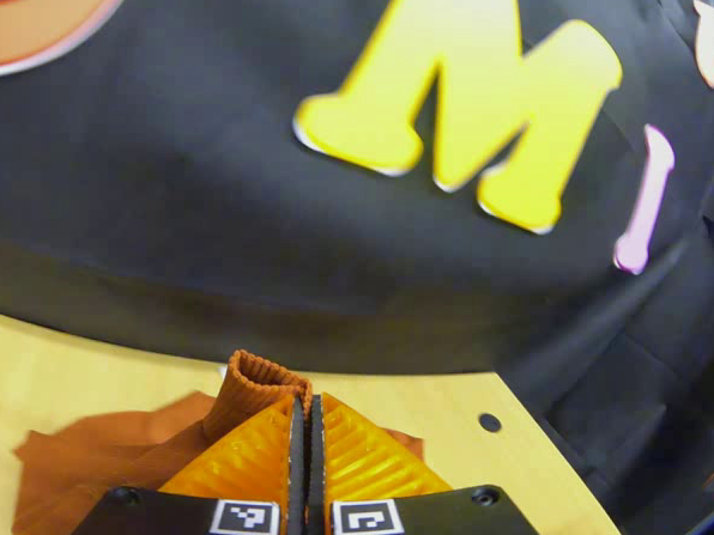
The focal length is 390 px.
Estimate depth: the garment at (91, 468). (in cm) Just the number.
23.8

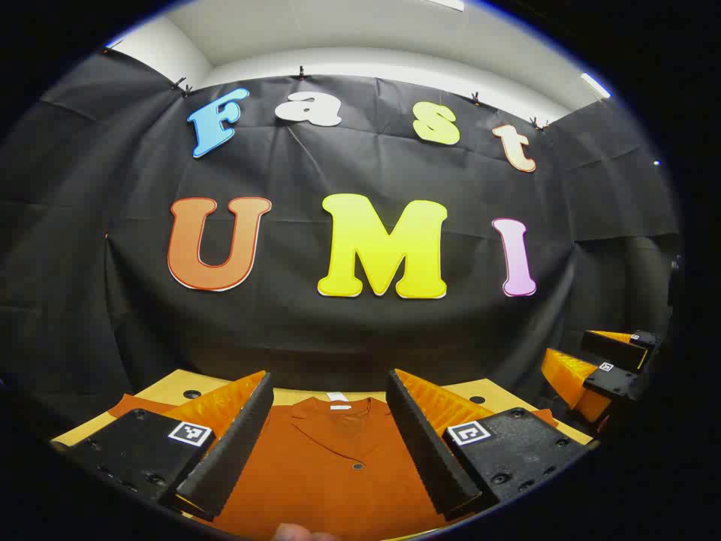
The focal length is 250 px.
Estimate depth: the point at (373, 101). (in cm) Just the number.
65.0

